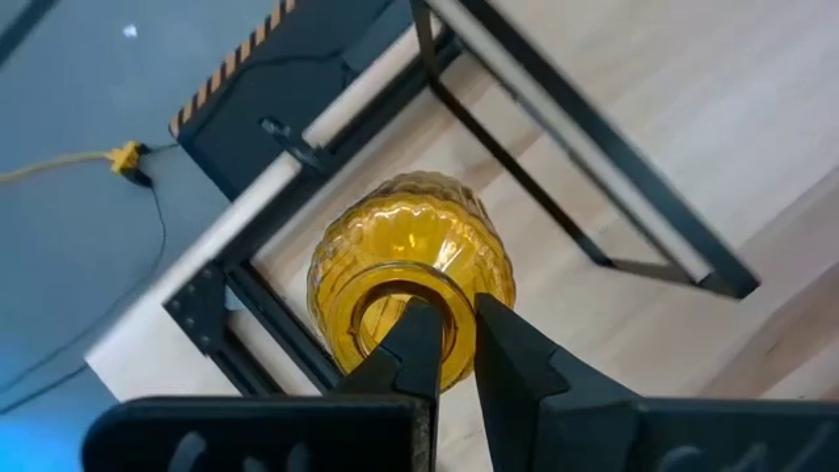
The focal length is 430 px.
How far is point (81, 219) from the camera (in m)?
1.339
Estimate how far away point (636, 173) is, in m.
0.166
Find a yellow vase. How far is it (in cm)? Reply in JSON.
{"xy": [412, 244], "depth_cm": 11.3}
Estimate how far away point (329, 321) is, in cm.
11.2
